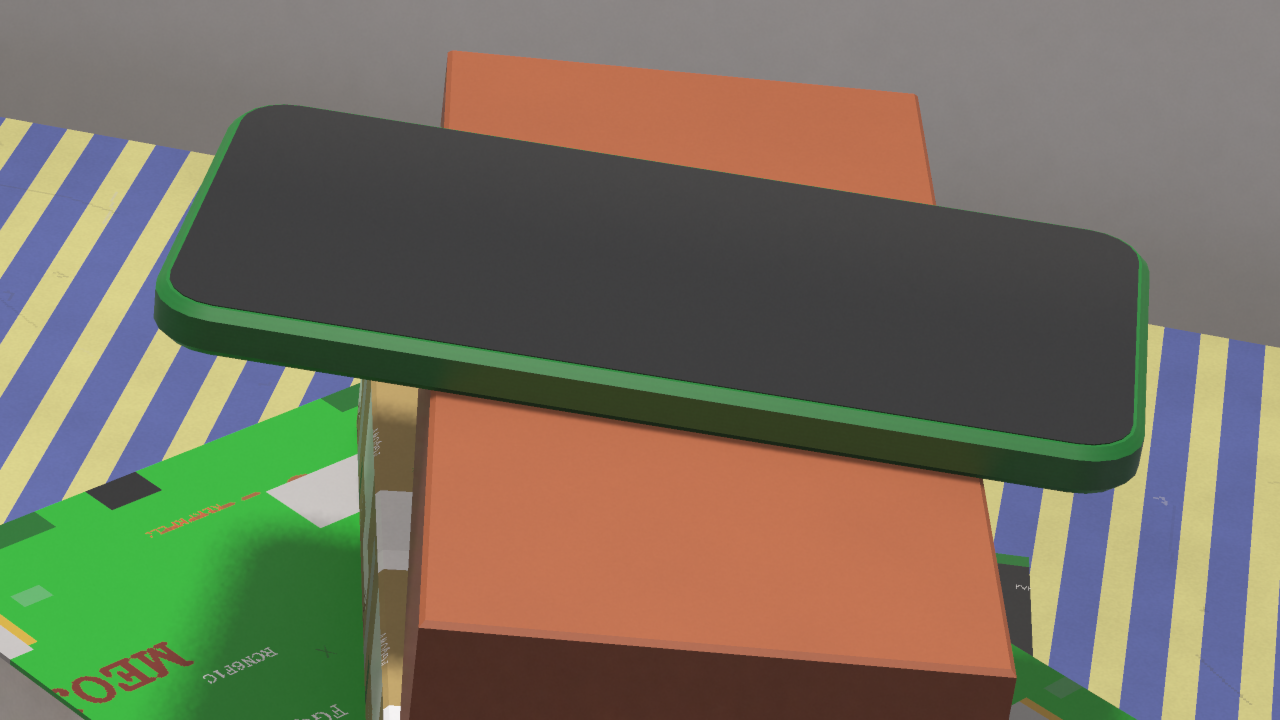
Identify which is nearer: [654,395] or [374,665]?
[654,395]

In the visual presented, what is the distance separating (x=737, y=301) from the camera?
62.4 cm

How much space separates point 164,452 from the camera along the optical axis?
87.3cm

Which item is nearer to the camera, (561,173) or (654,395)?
(654,395)

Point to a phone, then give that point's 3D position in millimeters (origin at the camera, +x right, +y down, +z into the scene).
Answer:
(666, 297), at (4, -9, 623)

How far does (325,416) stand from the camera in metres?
0.746

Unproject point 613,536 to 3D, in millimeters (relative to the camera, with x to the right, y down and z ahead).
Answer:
(-4, 25, 578)

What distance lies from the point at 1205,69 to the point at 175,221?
24.4 centimetres

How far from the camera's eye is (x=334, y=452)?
0.736 metres

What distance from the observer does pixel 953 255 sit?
0.645 metres

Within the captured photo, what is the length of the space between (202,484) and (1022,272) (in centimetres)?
16.1

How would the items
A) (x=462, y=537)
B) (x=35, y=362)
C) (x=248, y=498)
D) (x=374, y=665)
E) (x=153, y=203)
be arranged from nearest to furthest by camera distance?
1. (x=462, y=537)
2. (x=374, y=665)
3. (x=248, y=498)
4. (x=35, y=362)
5. (x=153, y=203)

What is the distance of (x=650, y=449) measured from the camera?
0.600 m

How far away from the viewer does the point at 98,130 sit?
40.60 inches

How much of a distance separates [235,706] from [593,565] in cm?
11.4

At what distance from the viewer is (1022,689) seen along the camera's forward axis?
696mm

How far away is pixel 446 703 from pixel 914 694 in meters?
0.064

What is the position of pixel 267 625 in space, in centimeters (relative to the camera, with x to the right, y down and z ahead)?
(-6.2, 4.4, 68.7)
